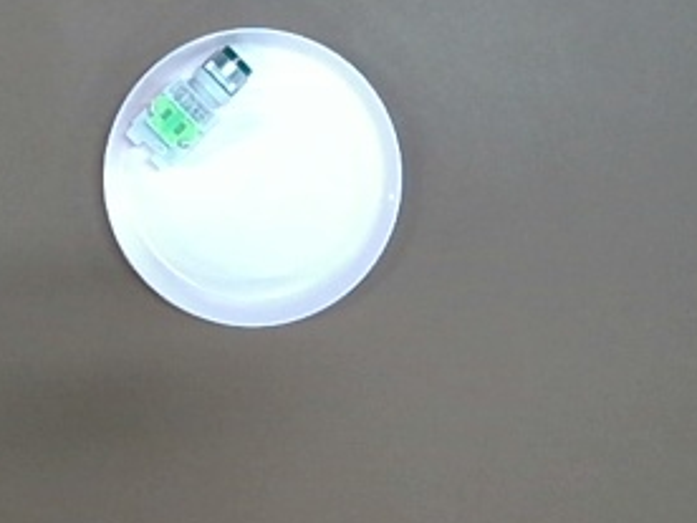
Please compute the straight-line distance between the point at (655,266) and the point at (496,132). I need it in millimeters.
~134 mm

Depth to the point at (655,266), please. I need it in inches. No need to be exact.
~26 in

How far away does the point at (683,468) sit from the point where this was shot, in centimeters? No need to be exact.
~67 cm

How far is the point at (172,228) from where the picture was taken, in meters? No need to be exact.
~0.61 m

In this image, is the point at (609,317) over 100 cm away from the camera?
no

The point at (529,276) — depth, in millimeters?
~642 mm

